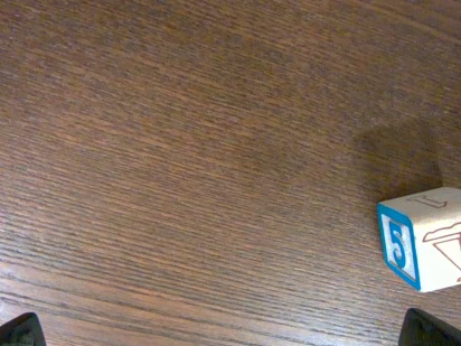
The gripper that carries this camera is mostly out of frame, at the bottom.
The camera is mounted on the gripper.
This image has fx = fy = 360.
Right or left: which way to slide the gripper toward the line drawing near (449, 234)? Right.
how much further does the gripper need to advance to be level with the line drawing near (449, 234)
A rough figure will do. 4 cm.
